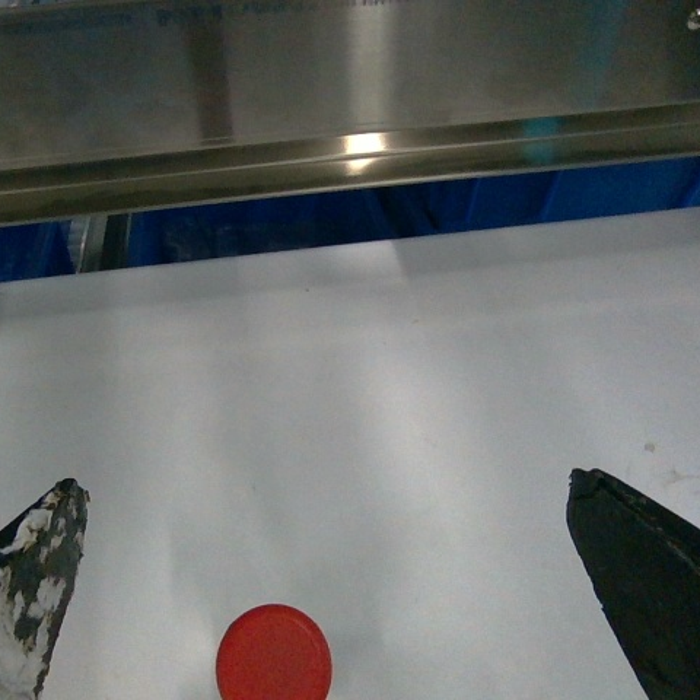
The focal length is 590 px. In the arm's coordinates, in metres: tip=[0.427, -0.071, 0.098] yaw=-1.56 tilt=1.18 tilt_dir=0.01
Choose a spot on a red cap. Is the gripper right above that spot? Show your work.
Red cap: pixel (274, 658)
Where the gripper would land: (316, 641)
Offset right in the picture ≈ -0.013 m
Offset up in the picture ≈ -0.005 m
Picture right, in the arm's axes = (cos(yaw), sin(yaw)) = (cos(-1.56), sin(-1.56)) = (0.011, -1.000)
Picture up, in the arm's axes = (-sin(yaw), cos(yaw)) = (1.000, 0.011)
Move = offset right × picture right + offset up × picture up = -0.013 × (0.011, -1.000) + (-0.005) × (1.000, 0.011) = (-0.005, 0.013) m
Target = tip + move = (0.427, -0.071) + (-0.005, 0.013) = (0.422, -0.058) m
Distance to move = √((-0.005)² + 0.013²) = 0.014 m
Lined up (within 0.02 m)? 0.014 < 0.02, so yes
